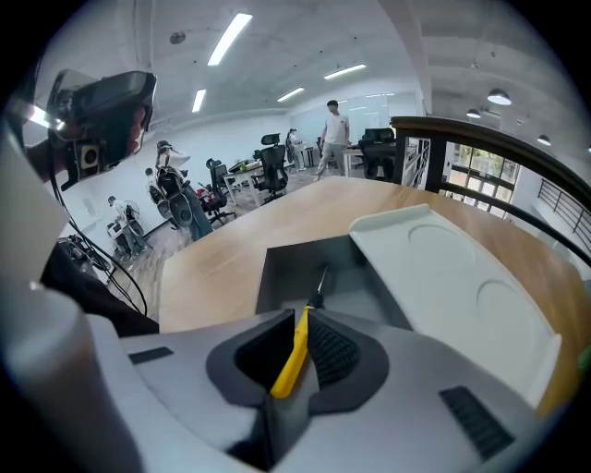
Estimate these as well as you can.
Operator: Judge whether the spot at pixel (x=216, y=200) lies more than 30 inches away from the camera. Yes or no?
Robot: Yes.
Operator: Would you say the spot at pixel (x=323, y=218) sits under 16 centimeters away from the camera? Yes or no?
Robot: No.
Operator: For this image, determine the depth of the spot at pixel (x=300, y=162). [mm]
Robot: 4689 millimeters.
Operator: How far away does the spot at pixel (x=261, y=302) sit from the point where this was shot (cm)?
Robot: 13.9 centimeters.
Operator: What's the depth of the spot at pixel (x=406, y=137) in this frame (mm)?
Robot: 384 millimeters.
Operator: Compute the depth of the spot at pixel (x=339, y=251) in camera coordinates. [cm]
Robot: 19.8 centimeters.
